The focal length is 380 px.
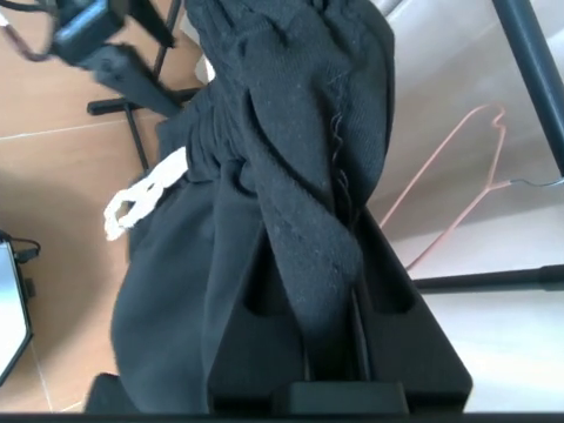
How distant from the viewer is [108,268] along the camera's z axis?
1.227 m

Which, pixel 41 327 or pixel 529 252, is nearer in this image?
pixel 529 252

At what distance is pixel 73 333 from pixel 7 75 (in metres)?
0.852

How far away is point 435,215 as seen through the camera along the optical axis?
0.762 metres

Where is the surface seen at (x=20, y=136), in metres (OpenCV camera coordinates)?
(-0.833, -0.238, 1.189)

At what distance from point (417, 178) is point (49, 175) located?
1112 millimetres

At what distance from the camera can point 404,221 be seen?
0.837m

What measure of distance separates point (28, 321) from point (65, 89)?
2.605ft

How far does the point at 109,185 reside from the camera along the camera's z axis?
1.280 meters

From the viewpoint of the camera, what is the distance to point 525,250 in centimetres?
61.8

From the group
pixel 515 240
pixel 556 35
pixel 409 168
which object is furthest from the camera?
pixel 409 168

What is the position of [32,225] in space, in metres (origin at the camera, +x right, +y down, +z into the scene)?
(-0.772, 0.042, 1.155)

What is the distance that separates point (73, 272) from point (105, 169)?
35.3 centimetres

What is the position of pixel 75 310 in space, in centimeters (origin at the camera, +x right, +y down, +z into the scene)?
(-63.9, 30.7, 116.0)

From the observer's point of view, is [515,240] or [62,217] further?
[62,217]

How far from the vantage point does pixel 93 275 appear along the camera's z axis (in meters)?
1.202

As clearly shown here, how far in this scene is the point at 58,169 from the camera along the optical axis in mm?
1219

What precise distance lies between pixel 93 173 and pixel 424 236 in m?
1.066

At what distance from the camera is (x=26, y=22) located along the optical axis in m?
1.262

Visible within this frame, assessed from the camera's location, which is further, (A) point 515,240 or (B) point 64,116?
(B) point 64,116

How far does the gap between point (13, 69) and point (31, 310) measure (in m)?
0.777

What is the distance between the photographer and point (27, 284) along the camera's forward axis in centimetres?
108.5

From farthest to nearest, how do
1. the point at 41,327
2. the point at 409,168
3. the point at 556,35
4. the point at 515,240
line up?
1. the point at 41,327
2. the point at 409,168
3. the point at 515,240
4. the point at 556,35
